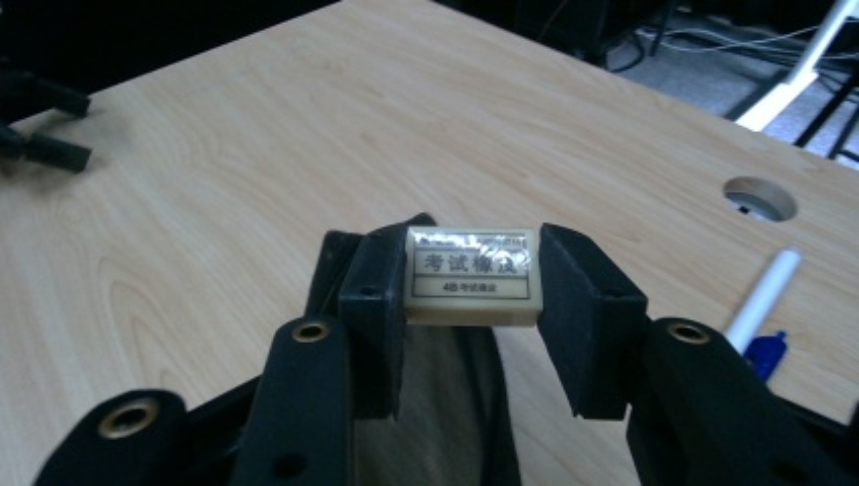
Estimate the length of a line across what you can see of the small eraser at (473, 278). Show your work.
Real size ≈ 2.2 cm
Edges: (473, 229), (473, 325)
Size in the image = 325 - 229 = 96 px
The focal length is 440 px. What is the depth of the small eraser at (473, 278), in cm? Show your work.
Depth = focal length × real size / size in the image = 440 × 2.2 / 96 = 10.1 cm
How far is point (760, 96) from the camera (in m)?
1.449
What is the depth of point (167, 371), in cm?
25.8
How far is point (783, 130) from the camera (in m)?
1.330
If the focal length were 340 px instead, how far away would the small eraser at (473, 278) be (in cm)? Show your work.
Depth = focal length × real size / size in the image = 340 × 2.2 / 96 = 7.8 cm
